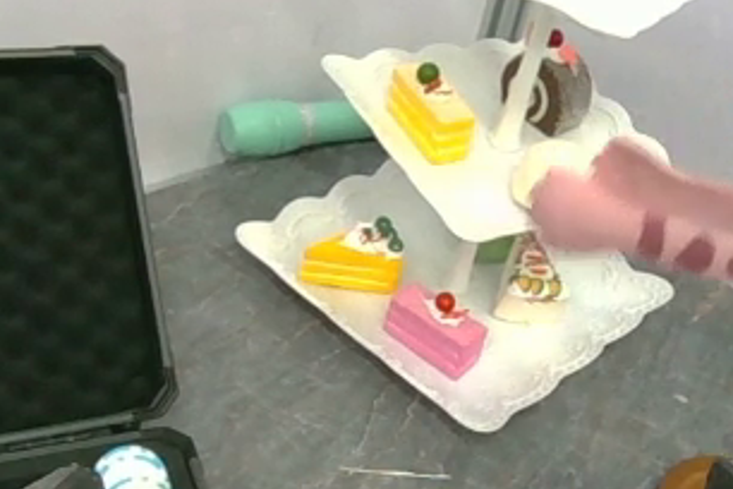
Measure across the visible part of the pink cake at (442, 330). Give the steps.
Physical size ≈ 7.2 cm
Edge pixels: (393, 295), (478, 357)
Size in the image = sqrt((478 - 393)^2 + (357 - 295)^2) = 105 px
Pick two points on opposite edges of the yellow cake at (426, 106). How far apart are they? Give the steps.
Physical size ≈ 7.1 cm
Edge pixels: (396, 67), (463, 154)
Size in the image = sqrt((463 - 396)^2 + (154 - 67)^2) = 110 px
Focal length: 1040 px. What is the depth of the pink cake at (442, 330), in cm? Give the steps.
Distance from the camera = focal length * physical size / size in the image = 1040 * 7.2 / 105 = 71.3 cm
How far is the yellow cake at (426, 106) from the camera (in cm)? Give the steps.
Distance from the camera = focal length * physical size / size in the image = 1040 * 7.1 / 110 = 67.1 cm
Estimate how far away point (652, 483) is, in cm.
68.5
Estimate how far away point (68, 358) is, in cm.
56.6
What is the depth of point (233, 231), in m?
0.779
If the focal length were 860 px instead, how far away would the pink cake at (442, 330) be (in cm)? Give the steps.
Distance from the camera = focal length * physical size / size in the image = 860 * 7.2 / 105 = 59.0 cm
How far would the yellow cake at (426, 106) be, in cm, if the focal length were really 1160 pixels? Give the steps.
Distance from the camera = focal length * physical size / size in the image = 1160 * 7.1 / 110 = 74.9 cm
